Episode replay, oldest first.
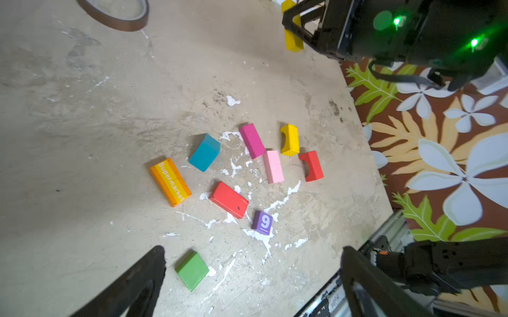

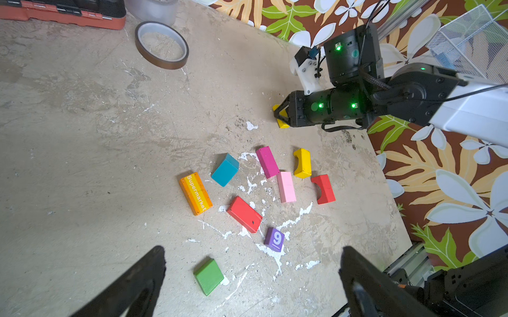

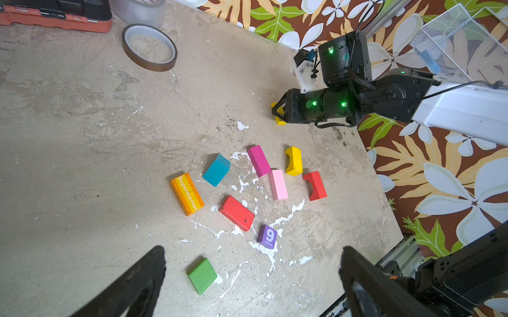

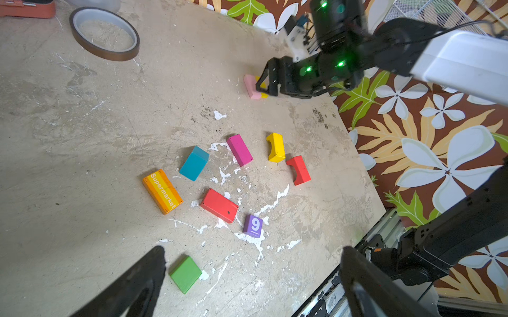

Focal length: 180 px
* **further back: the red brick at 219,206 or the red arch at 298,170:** the red arch
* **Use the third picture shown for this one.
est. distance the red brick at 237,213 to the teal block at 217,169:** 78 millimeters
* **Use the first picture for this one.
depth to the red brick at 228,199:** 277 millimeters
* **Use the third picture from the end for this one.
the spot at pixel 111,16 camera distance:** 284 millimeters
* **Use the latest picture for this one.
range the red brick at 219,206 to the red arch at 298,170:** 208 millimeters
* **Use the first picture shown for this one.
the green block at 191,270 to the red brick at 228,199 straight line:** 98 millimeters
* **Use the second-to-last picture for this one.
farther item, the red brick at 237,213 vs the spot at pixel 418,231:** the spot at pixel 418,231
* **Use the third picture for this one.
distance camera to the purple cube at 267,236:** 322 millimeters
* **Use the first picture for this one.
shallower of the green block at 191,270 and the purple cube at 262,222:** the green block
